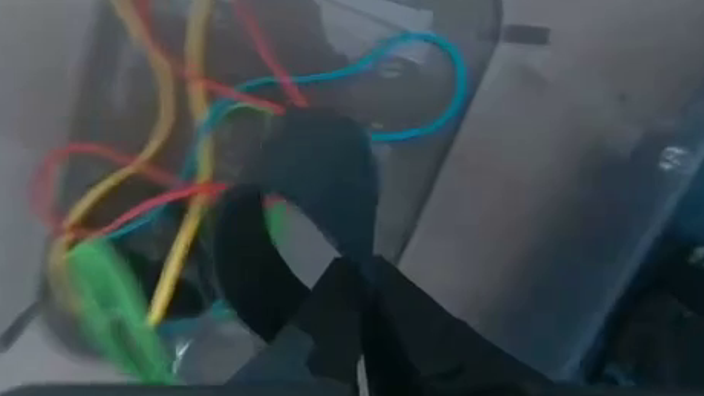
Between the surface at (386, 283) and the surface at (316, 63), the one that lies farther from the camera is the surface at (316, 63).
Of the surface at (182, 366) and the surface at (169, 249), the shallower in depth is the surface at (169, 249).
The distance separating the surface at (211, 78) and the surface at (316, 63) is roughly 33 mm.
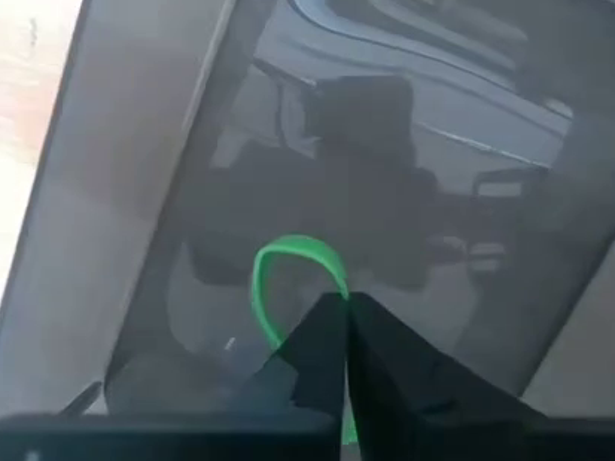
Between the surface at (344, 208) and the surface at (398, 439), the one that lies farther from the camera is the surface at (344, 208).
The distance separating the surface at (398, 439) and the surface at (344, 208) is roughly 72 mm.
